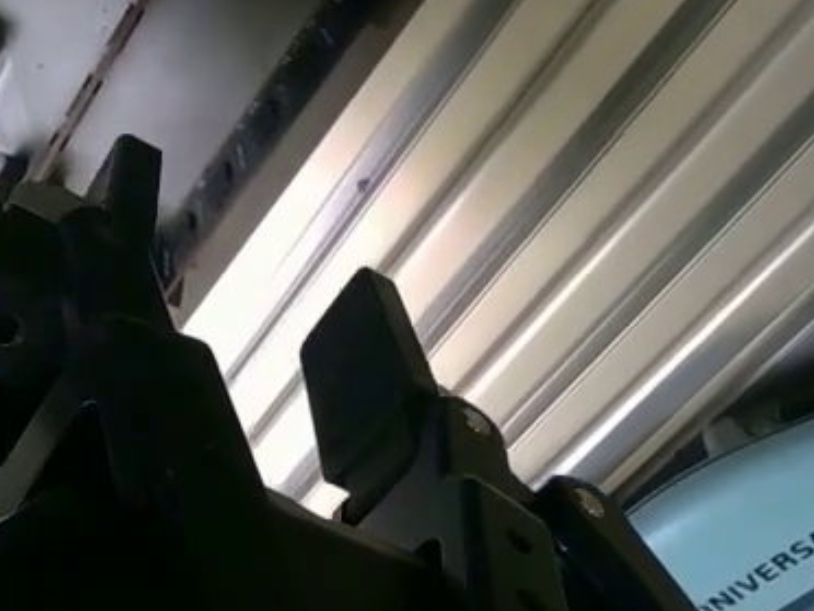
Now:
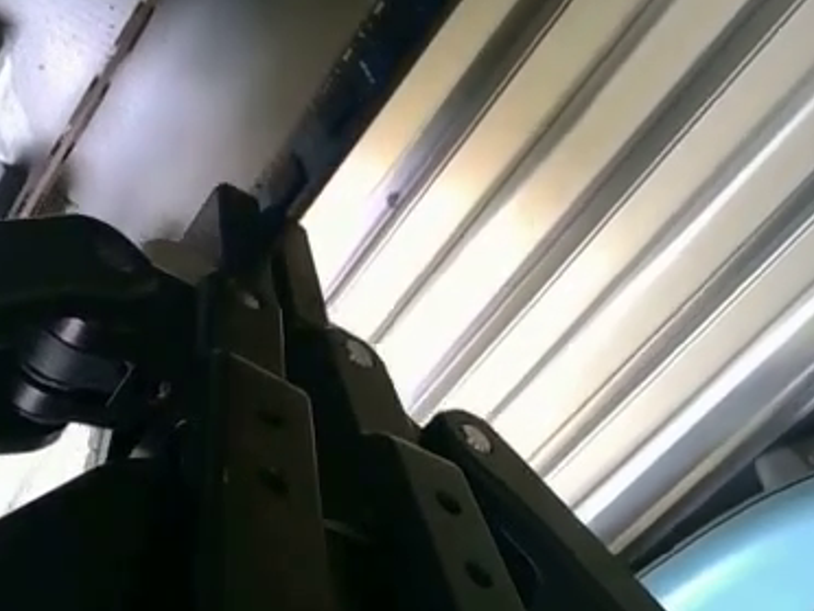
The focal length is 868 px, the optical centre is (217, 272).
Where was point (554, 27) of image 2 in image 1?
[510, 26]
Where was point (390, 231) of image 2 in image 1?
[360, 214]
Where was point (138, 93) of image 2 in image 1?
[128, 88]
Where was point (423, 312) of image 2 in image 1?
hidden
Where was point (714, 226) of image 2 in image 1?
[661, 210]
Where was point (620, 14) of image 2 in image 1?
[570, 14]
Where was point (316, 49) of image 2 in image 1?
[291, 47]
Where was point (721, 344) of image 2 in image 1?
[671, 320]
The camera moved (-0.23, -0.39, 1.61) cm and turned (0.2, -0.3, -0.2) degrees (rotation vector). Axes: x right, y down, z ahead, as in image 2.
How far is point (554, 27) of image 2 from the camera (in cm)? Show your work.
Match in image 1: (510, 26)
Lens distortion: small
Without the rotation = (510, 26) rotated by (-0.2, 0.3, 0.2) degrees = (516, 30)
Parallax in x = 516 - 554 = -38 px
Pixels from centre = 516 - 217 = 299 px
Depth = (focal length * move right - pixels from centre * move ahead) / parallax = (868 * (-0.23) - 299 * 1.61) / (-38) = (-199.64 - 481.39) / (-38) = -681.03 / (-38) = 17.9 cm
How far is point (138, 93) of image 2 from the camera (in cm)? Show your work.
Match in image 1: (128, 88)
Lens distortion: small
Without the rotation = (128, 88) rotated by (-0.2, 0.3, 0.2) degrees = (133, 91)
Parallax in x = 133 - 138 = -5 px, too small to triangulate
Estimated depth ~ 18.0 cm
